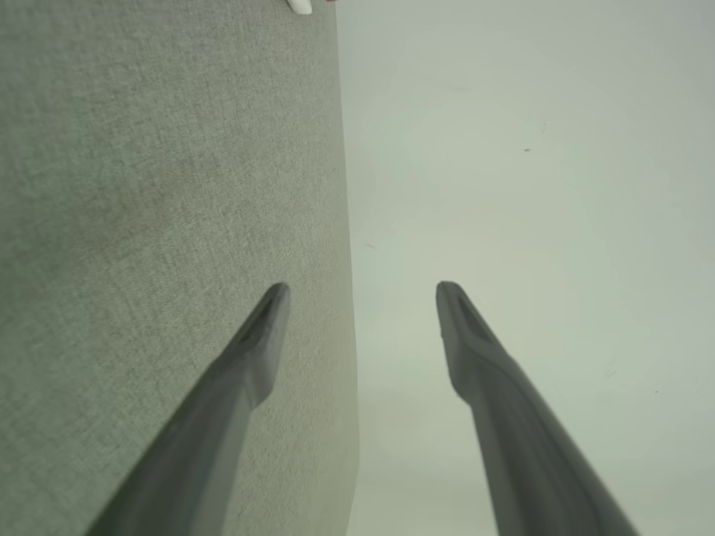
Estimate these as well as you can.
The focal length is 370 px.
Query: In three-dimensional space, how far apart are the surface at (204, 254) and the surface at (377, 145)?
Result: Roughly 19.1 inches.
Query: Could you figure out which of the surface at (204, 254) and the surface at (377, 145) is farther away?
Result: The surface at (377, 145).
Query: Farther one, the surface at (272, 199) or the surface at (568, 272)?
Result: The surface at (568, 272).
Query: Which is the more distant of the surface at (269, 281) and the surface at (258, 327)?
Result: The surface at (269, 281).
